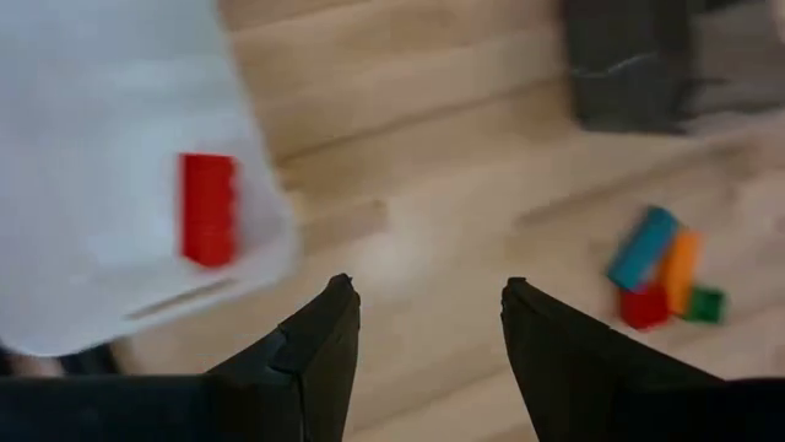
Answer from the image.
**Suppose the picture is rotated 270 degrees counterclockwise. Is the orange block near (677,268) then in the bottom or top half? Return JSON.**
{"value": "bottom"}

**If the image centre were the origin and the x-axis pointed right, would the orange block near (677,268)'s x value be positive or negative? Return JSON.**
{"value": "positive"}

